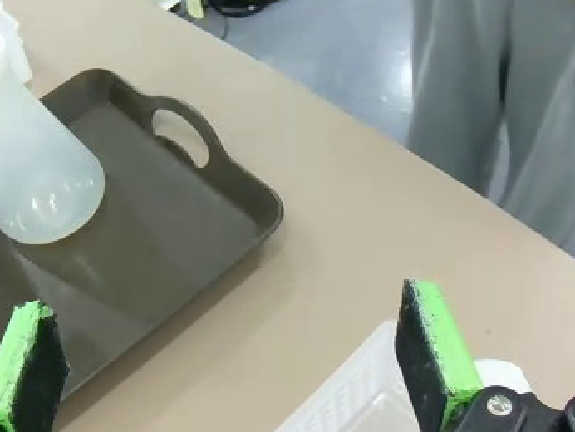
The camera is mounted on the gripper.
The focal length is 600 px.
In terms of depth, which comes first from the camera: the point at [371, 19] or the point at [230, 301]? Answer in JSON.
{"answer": "point at [230, 301]"}

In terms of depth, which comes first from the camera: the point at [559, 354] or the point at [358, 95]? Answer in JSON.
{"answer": "point at [559, 354]"}

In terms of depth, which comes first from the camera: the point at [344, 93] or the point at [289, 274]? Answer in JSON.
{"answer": "point at [289, 274]"}

